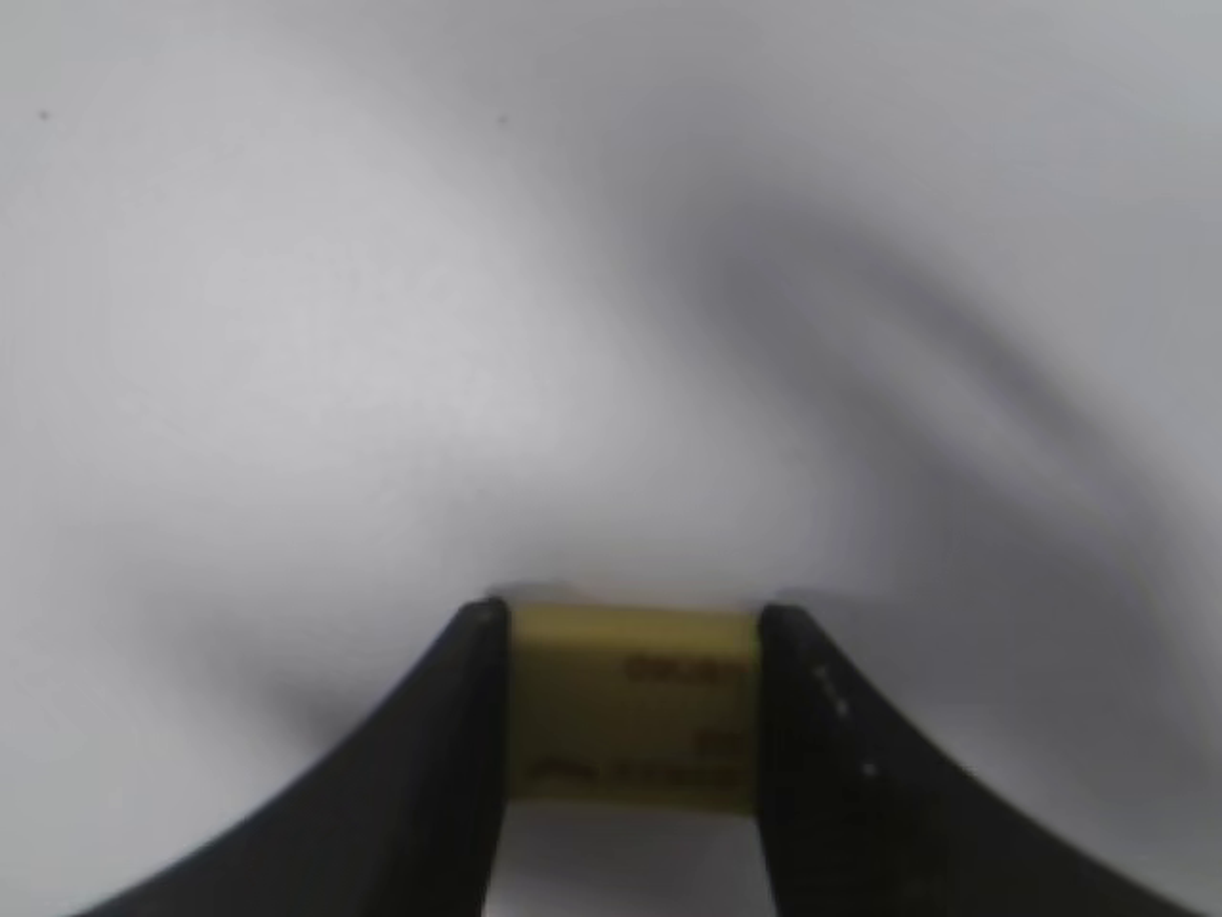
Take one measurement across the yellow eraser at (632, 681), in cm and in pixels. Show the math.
Real size ≈ 2.3 cm
Edge pixels: (626, 803), (636, 606)
Apparent size = √((636 − 626)² + (803 − 606)²) = 197 px
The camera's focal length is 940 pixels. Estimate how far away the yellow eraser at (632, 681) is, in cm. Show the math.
Depth = focal length × real size ÷ apparent size = 940 × 2.3 ÷ 197 = 11.0 cm
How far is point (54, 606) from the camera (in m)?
0.12
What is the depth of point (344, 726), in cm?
11.8
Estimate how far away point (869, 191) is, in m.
0.11
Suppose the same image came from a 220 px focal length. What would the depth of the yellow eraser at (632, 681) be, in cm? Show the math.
Depth = focal length × real size ÷ apparent size = 220 × 2.3 ÷ 197 = 2.6 cm
